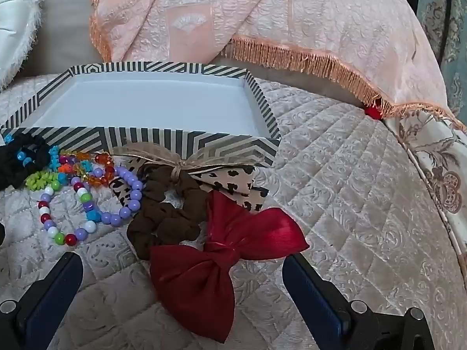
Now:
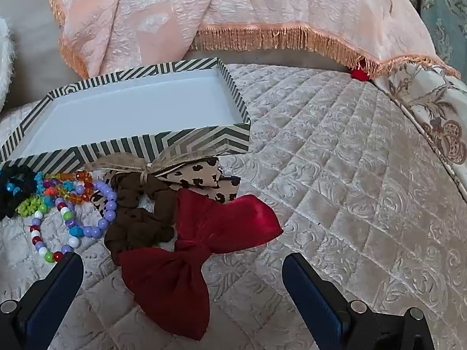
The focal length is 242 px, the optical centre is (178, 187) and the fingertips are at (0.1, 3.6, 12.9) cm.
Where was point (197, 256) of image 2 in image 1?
[226, 260]
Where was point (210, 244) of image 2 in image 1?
[240, 249]
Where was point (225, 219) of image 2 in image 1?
[255, 228]
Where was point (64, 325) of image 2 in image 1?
[73, 315]
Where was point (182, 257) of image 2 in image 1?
[213, 259]
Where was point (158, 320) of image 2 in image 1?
[182, 320]
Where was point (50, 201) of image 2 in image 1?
[65, 178]
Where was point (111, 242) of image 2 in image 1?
[136, 233]
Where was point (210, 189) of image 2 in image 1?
[239, 196]
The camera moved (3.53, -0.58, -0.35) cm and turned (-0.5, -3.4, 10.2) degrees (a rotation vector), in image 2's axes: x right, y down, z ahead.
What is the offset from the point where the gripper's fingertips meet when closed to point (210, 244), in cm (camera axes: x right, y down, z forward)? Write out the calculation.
Same point in image 1: (240, 249)
Lens distortion: small
Without the rotation = (240, 249) rotated by (0.5, 3.4, -10.2) degrees = (265, 234)
Parallax in x = 265 - 210 = 55 px
Pixels from centre = 265 - 178 = 87 px
Depth = (focal length * move right - pixels from centre * move ahead) / parallax = (242 * 3.53 - 87 * (-0.35)) / 55 = (854.26 - (-30.45)) / 55 = 884.71 / 55 = 16.1 cm
Right of the camera = (x - centre x) * depth / focal length = (210 - 178) * 16.1 / 242 = 2.1 cm
Down from the camera = (y - centre y) * depth / focal length = (244 - 187) * 16.1 / 242 = 3.8 cm
From the fingertips = (right, down, depth) - fingertips = (2.1, 3.8, 16.1) - (0.1, 3.6, 12.9) = (2.0, 0.2, 3.2) cm
Between the fingers? no
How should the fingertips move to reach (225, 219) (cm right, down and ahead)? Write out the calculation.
Same point in image 1: (255, 228)
Lens distortion: small
Without the rotation = (255, 228) rotated by (0.5, 3.4, -10.2) degrees = (277, 211)
Parallax in x = 277 - 225 = 52 px
Pixels from centre = 277 - 178 = 99 px
Depth = (focal length * move right - pixels from centre * move ahead) / parallax = (242 * 3.53 - 99 * (-0.35)) / 52 = (854.26 - (-34.65)) / 52 = 888.91 / 52 = 17.1 cm
Right of the camera = (x - centre x) * depth / focal length = (225 - 178) * 17.1 / 242 = 3.3 cm
Down from the camera = (y - centre y) * depth / focal length = (219 - 187) * 17.1 / 242 = 2.3 cm
From the fingertips = (right, down, depth) - fingertips = (3.3, 2.3, 17.1) - (0.1, 3.6, 12.9) = (3.2, -1.3, 4.2) cm
Between the fingers? no
